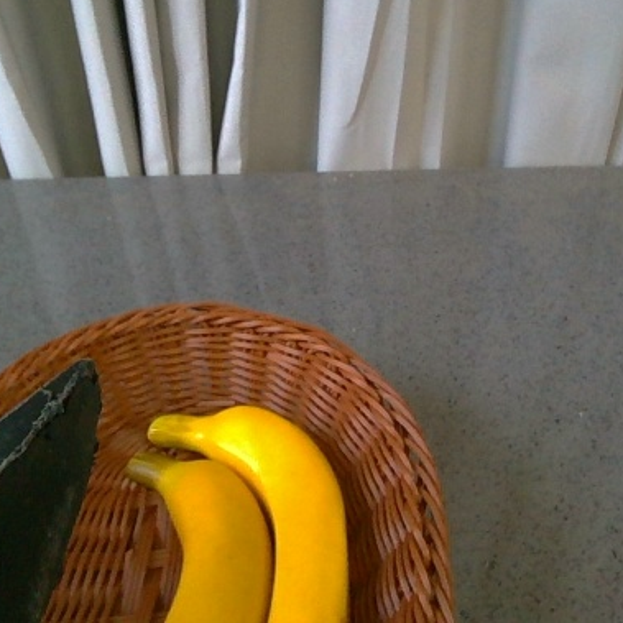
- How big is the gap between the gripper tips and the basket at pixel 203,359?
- approximately 11.4in
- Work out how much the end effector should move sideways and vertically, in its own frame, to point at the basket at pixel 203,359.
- left by 2.9in, down by 7.1in
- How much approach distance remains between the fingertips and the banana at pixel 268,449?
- approximately 5.8in
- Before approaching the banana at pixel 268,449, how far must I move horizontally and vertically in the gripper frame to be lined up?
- left by 1.3in, down by 7.1in
